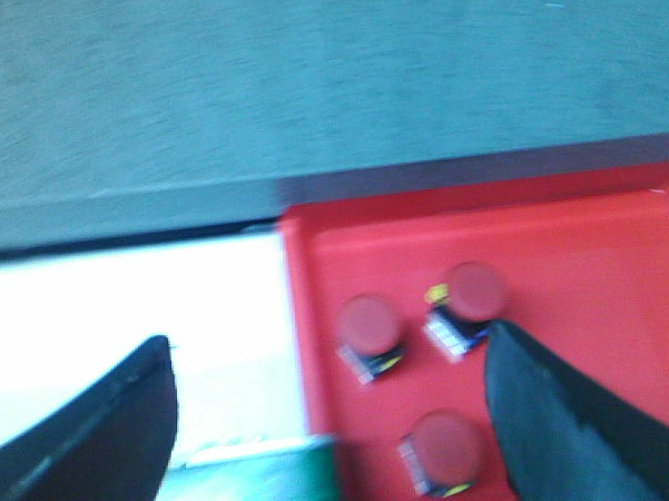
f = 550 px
1. Find the left/right offset of the red tray seen at [587, 245] relative to the tips of the gripper. Round it.
Relative to the jaws, the side-to-side position of the red tray seen at [587, 245] is 20 cm right.
2. What distance along the pointing axis separates the jaws from the red tray seen at [587, 245]? Round it.
Along the gripper's pointing direction, the red tray seen at [587, 245] lies ahead of the fingertips by 29 cm.
